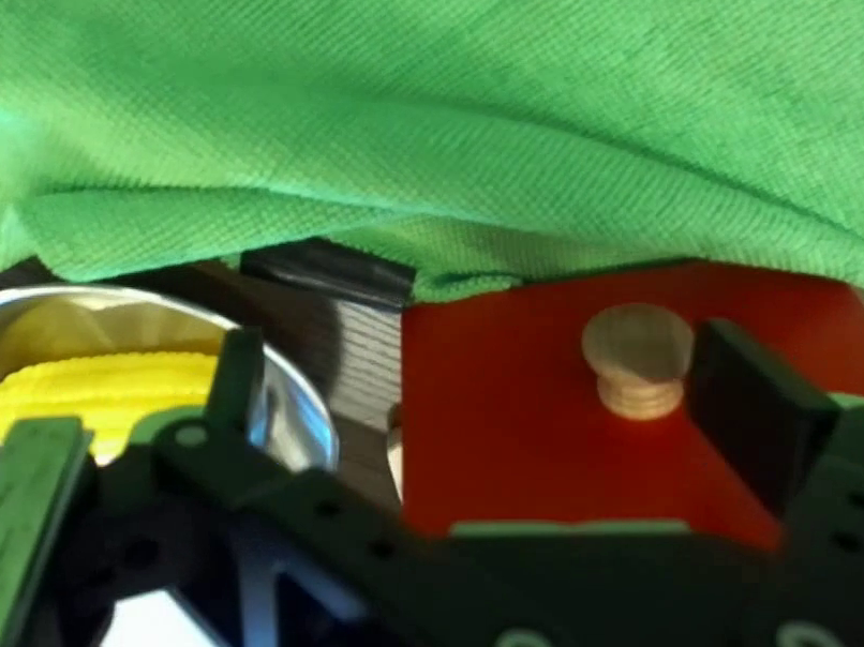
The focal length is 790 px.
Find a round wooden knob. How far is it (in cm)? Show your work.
Pixel: (636, 351)
Edges: (637, 303), (637, 421)
Size in pixels = 421 - 303 = 118 px
True size ≈ 2.9 cm
Depth = focal length × true size / size in pixels = 790 × 2.9 / 118 = 19.4 cm
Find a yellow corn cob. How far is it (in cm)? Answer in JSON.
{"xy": [101, 394], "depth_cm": 24.3}
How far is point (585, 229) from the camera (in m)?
0.205
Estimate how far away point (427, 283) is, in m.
0.228
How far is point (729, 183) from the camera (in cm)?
20.7
